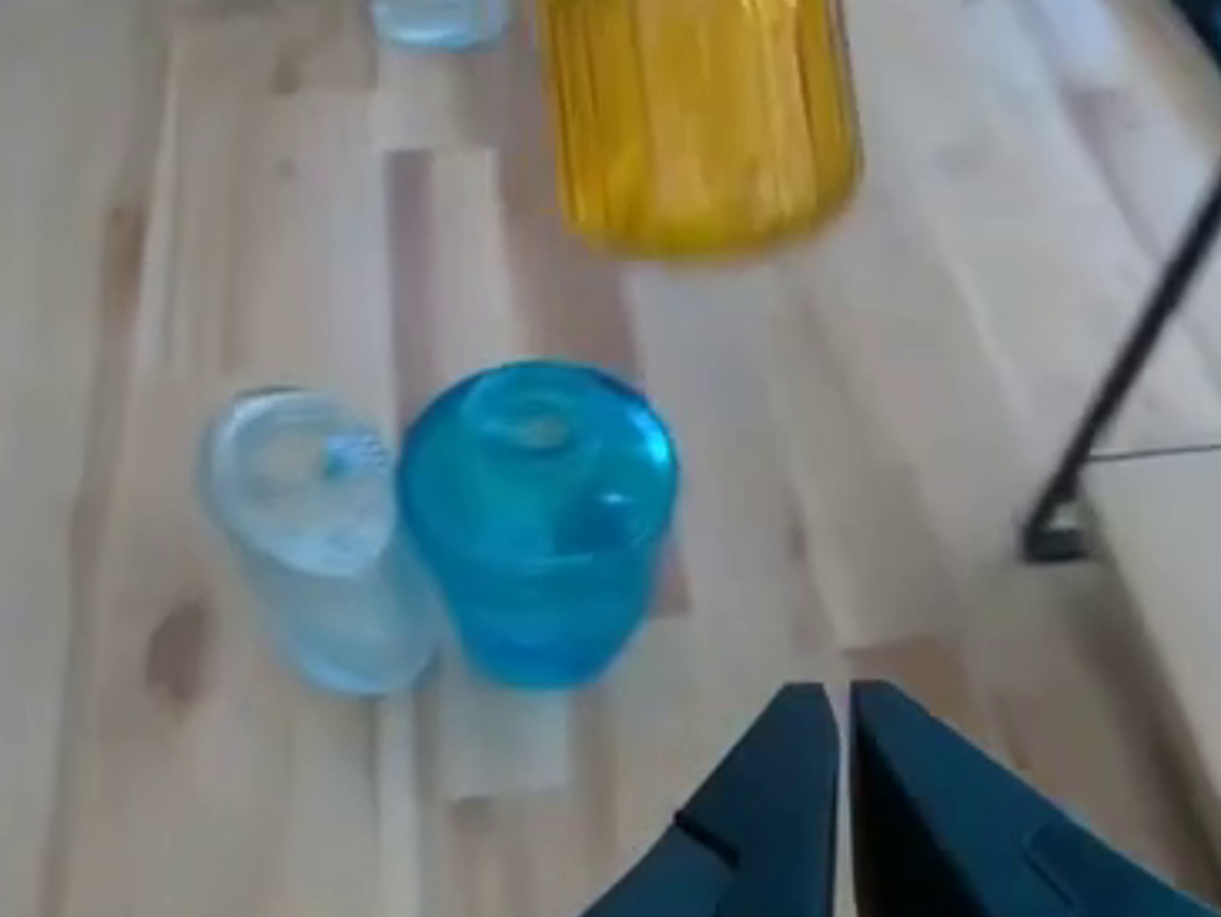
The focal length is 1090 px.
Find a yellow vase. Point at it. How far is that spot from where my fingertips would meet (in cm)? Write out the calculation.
Where the fingertips would meet: at (842, 728), depth ≈ 10.9 cm
Yellow vase: at (690, 25), depth ≈ 19.9 cm
Ahead = object depth - fingertip depth = 19.9 - 10.9 = 9.0 cm
Right of the fingertips ≈ -1.9 cm
Down from the fingertips ≈ -11.4 cm
Straight-line distance = sqrt(ahead^2 + right^2 + down^2) = sqrt(9.0^2 + (-1.9)^2 + (-11.4)^2) = 14.6 cm
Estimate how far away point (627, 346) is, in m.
0.401
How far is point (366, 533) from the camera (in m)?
0.267
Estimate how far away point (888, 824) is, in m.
0.081
